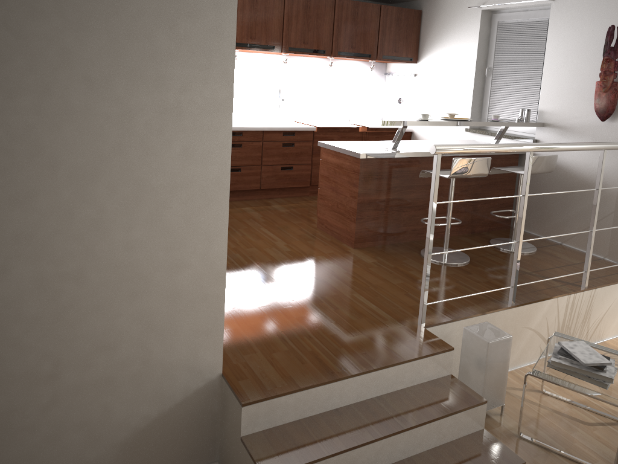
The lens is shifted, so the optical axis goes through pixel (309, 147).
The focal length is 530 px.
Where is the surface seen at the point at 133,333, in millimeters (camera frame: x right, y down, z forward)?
(-736, 776, 2210)

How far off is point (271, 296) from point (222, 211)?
1188 mm

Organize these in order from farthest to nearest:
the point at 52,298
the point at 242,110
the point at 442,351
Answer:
the point at 242,110
the point at 442,351
the point at 52,298

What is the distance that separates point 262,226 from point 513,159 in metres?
2.47

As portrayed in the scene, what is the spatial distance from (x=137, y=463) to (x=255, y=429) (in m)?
0.54

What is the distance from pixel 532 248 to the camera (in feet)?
14.9

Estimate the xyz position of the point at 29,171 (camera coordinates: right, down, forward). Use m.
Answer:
(-1.02, 0.09, 1.93)

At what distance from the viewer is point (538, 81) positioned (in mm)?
5160

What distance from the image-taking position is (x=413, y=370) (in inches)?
106

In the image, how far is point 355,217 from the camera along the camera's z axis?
14.1ft

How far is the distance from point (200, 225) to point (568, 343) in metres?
2.07

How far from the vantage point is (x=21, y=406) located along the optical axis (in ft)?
6.70

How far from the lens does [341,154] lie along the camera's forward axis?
4.45 meters

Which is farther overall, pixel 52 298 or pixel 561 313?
pixel 561 313

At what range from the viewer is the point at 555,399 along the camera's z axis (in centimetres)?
317

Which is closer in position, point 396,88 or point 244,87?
point 244,87

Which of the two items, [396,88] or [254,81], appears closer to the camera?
[254,81]

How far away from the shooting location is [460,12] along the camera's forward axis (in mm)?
5855

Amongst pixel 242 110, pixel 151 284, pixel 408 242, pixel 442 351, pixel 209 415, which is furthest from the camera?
pixel 242 110

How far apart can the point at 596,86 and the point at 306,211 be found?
2.85m

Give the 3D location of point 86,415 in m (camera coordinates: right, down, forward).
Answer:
(-0.91, 1.10, 2.17)

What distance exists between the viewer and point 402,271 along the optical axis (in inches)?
152

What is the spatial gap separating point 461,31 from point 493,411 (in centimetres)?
401
